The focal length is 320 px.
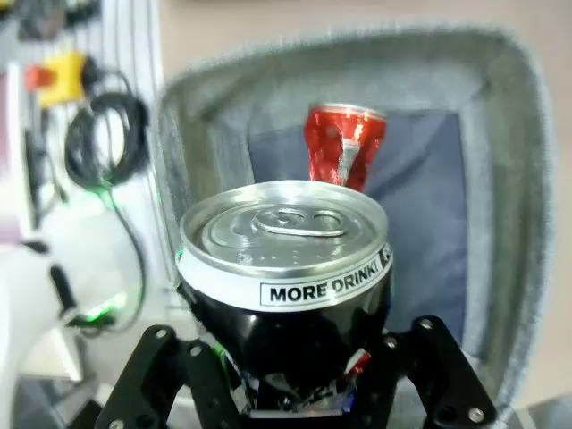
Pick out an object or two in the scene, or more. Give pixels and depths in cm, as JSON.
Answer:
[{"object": "basket", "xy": [505, 206], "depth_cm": 19.4}, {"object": "black can", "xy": [284, 286], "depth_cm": 8.9}, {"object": "red can", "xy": [344, 144], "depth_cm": 16.5}]

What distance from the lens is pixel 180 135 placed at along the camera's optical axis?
0.620ft

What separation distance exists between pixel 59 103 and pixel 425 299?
1.705 ft

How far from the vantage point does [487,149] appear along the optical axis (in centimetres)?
19.9

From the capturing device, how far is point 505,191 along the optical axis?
0.627ft

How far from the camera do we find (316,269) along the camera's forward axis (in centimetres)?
9.1

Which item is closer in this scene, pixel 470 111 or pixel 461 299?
pixel 470 111

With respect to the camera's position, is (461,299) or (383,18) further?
(461,299)

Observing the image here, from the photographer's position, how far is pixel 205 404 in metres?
0.08

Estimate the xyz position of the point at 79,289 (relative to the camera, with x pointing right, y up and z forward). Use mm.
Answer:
(-253, -83, 332)

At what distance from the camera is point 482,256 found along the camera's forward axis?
0.22 m

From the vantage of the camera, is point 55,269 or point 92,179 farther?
point 92,179

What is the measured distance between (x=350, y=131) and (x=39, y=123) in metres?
0.52

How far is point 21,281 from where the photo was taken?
0.25 m

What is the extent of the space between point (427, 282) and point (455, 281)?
2.4 cm

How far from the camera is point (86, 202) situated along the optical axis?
0.41 m

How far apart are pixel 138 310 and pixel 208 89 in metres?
0.40

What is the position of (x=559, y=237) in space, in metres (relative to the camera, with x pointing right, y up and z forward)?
(0.244, -0.015, 0.215)
